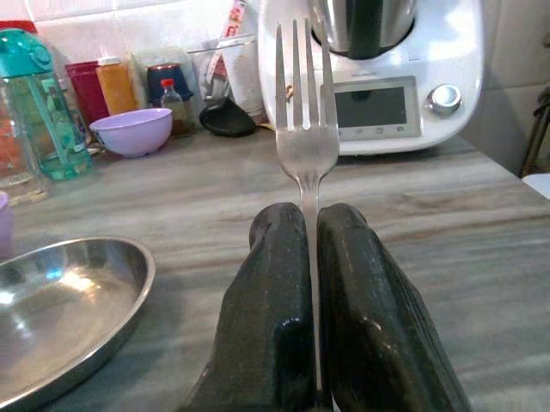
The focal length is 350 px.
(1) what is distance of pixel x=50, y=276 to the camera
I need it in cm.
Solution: Somewhere near 26.3 cm.
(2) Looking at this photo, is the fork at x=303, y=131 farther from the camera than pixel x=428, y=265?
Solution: no
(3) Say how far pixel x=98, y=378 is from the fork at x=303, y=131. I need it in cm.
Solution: Straight line: 17.5 cm.
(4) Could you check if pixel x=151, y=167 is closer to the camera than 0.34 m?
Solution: no
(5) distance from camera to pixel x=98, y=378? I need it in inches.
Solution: Roughly 7.5 in from the viewpoint.
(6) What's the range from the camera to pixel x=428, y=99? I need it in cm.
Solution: Approximately 42.2 cm.
